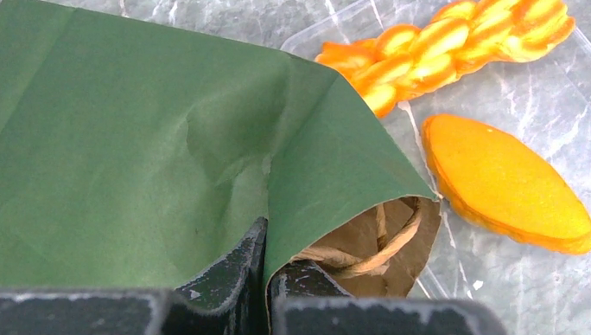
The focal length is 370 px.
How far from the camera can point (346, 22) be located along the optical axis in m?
0.345

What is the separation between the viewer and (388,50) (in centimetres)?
30.8

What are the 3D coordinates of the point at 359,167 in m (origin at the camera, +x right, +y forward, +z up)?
(0.020, 0.120, 0.000)

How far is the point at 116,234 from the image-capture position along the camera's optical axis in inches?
9.45

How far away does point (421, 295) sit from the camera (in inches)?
11.64

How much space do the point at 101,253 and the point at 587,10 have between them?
469 mm

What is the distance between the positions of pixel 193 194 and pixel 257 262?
15.0cm

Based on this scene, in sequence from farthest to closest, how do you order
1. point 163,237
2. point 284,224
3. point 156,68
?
point 156,68 → point 163,237 → point 284,224

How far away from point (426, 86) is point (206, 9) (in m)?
0.205

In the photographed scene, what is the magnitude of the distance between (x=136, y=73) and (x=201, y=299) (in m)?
0.238

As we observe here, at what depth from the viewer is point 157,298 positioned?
34mm

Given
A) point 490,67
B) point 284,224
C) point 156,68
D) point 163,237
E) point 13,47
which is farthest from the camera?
point 490,67

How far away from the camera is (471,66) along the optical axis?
31.5 centimetres

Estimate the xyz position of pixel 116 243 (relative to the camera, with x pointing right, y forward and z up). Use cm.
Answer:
(-11.7, 23.9, -5.0)

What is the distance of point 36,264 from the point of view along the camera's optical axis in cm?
24.2

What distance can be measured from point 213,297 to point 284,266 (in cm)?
2.5

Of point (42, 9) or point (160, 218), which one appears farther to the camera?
point (42, 9)

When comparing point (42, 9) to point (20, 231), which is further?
point (42, 9)

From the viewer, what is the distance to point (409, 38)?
310 mm

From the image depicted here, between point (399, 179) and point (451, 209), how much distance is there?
0.223 metres

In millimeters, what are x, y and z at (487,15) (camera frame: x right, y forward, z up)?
(160, 316, 126)

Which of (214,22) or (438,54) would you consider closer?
(438,54)

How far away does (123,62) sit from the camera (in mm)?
274
